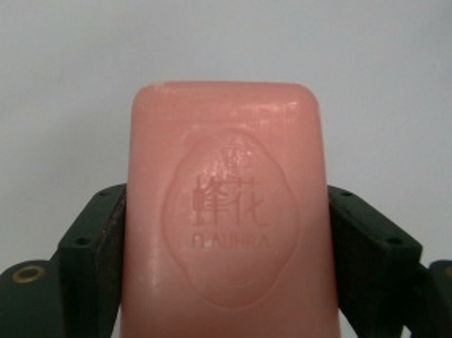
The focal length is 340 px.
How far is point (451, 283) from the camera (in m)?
0.062
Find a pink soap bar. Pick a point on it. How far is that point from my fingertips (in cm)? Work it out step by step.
Where the fingertips would meet: pixel (216, 209), depth: about 11.2 cm
Pink soap bar: pixel (229, 308), depth: about 7.6 cm
Ahead = object depth - fingertip depth = 7.6 - 11.2 = -3.6 cm
Right of the fingertips: about 0.0 cm
Down from the fingertips: about 2.0 cm
Total distance = sqrt(ahead^2 + right^2 + down^2) = sqrt((-3.6)^2 + 0.0^2 + 2.0^2) = 4.1 cm
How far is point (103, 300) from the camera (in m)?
0.071
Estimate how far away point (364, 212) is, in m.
0.080
